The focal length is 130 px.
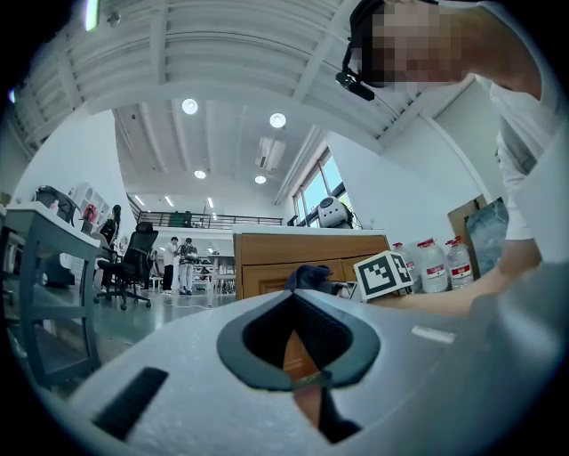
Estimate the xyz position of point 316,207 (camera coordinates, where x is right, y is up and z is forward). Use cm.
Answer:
(111.3, 74.2, 523.9)

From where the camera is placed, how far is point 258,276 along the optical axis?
0.281 meters

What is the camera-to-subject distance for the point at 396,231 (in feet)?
6.882

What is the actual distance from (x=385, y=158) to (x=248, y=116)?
481.7cm

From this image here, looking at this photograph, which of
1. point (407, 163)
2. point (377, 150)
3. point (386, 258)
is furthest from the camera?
point (377, 150)

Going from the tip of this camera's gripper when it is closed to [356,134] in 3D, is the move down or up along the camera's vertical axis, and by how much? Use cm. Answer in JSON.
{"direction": "up", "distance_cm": 168.2}

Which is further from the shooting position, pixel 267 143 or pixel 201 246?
pixel 201 246

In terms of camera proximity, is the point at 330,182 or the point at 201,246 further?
the point at 201,246

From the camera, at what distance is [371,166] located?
8.421 feet

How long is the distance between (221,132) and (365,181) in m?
5.802

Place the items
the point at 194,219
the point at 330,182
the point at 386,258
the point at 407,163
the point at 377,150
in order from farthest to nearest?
1. the point at 194,219
2. the point at 330,182
3. the point at 377,150
4. the point at 407,163
5. the point at 386,258

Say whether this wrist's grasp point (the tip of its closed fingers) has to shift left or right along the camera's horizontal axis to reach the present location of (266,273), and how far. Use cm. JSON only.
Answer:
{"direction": "left", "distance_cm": 5.7}

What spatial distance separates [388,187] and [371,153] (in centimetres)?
93.3

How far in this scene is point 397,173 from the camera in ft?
6.604

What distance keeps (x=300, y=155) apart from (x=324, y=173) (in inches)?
48.99

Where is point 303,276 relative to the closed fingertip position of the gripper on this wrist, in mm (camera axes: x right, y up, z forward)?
(27, -61, 180)

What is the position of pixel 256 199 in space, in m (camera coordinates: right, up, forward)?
(-1.807, 1.475, 7.475)

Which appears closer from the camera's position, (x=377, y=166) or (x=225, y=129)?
(x=377, y=166)

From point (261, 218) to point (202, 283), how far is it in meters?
4.492

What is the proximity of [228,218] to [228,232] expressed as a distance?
825 mm

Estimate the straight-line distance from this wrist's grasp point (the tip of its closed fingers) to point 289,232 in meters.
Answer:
0.244

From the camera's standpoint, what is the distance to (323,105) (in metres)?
1.631

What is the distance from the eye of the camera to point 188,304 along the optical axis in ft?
6.042

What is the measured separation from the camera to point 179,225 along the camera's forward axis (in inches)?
223.25

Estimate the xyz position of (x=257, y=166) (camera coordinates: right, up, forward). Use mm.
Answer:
(-1563, 2990, 6413)

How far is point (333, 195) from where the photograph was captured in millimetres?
4100

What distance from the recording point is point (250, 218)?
7.037 metres
